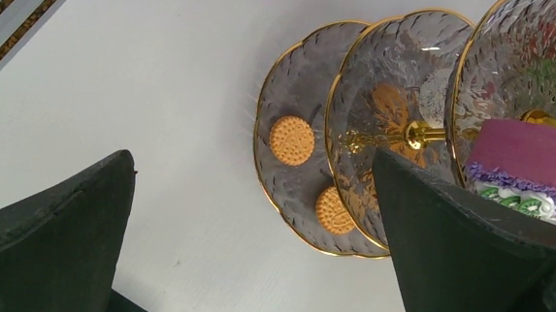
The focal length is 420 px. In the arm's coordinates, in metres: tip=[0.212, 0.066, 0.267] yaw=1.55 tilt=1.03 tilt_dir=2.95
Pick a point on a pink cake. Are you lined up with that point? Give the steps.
Pink cake: at (529, 156)
Going straight down, the gripper lands at: (183, 159)
Gap right in the picture ~ 0.138 m
Gap up in the picture ~ 0.001 m
Picture right, in the arm's axes = (cos(yaw), sin(yaw)) = (cos(1.55), sin(1.55)) = (0.021, 1.000)
Picture up, in the arm's axes = (-sin(yaw), cos(yaw)) = (-1.000, 0.021)
Move = gap right * picture right + gap up * picture up = 0.138 * (0.021, 1.000) + 0.001 * (-1.000, 0.021) = (0.002, 0.138) m
Goal = tip + move = (0.212, 0.066) + (0.002, 0.138) = (0.214, 0.204) m
Distance to move = sqrt(0.002**2 + 0.138**2) = 0.138 m
Lined up (within 0.02 m)? 0.138 >= 0.02, so no
